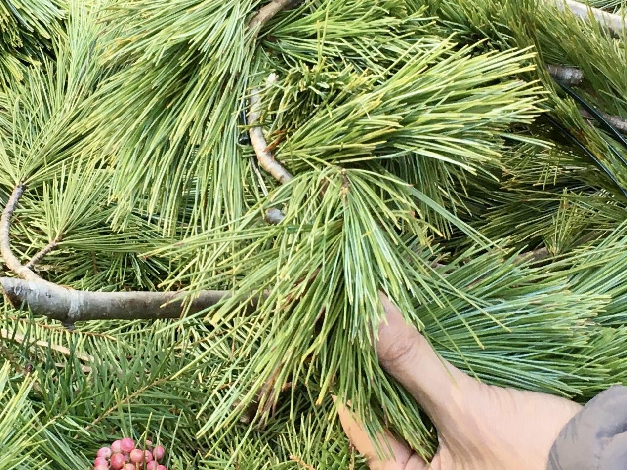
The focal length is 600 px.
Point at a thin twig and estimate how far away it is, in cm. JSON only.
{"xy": [104, 301], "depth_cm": 28.5}
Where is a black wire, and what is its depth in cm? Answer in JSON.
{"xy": [612, 134], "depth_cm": 32.2}
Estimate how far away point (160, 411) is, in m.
0.29
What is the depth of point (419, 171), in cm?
24.6
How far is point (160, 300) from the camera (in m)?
0.29
